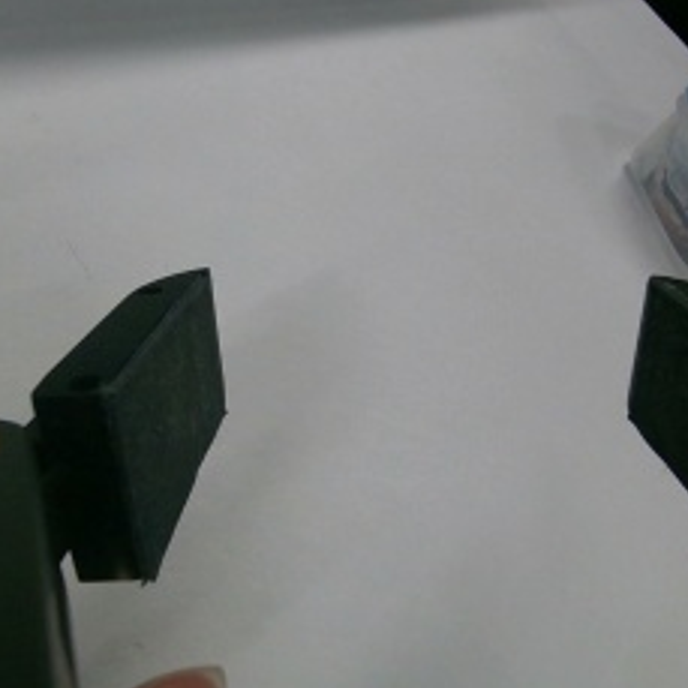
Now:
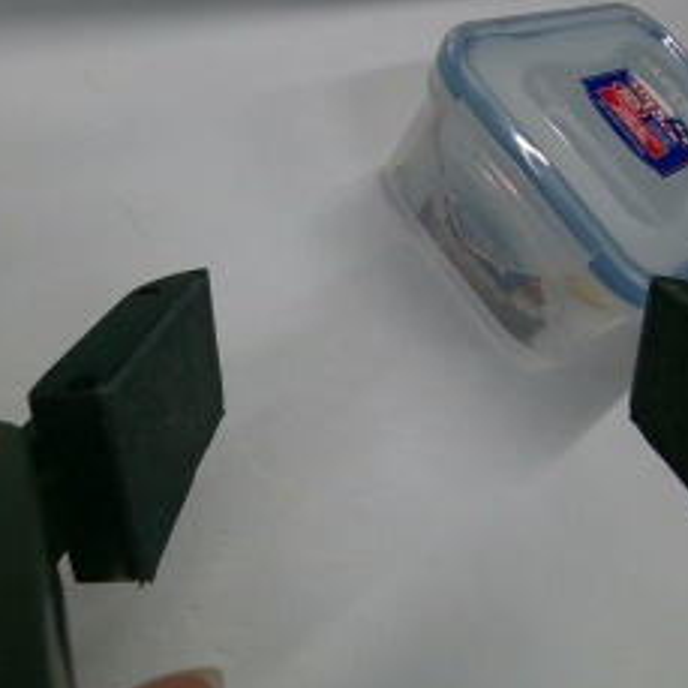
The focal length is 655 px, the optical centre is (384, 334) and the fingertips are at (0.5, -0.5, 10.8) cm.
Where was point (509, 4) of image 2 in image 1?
[456, 37]
